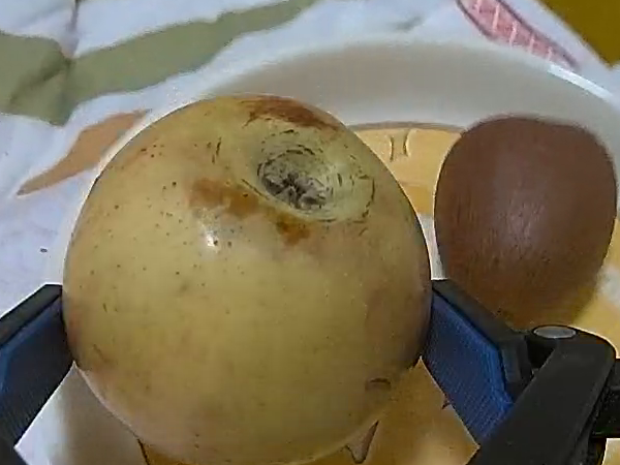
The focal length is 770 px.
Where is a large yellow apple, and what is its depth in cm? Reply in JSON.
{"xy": [246, 257], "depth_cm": 11.3}
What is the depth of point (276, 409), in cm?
11.5
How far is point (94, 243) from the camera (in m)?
0.12
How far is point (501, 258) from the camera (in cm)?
19.2
